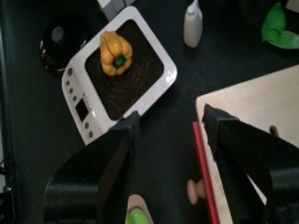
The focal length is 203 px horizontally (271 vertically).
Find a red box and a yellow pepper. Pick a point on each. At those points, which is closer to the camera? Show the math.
Red box: at (209, 193), depth: about 22.7 cm
Yellow pepper: at (115, 52), depth: about 31.7 cm
Compare the depths: 22.7 < 31.7
Answer: red box
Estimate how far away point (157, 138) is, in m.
0.346
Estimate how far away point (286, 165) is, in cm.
7.4
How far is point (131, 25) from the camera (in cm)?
38.0
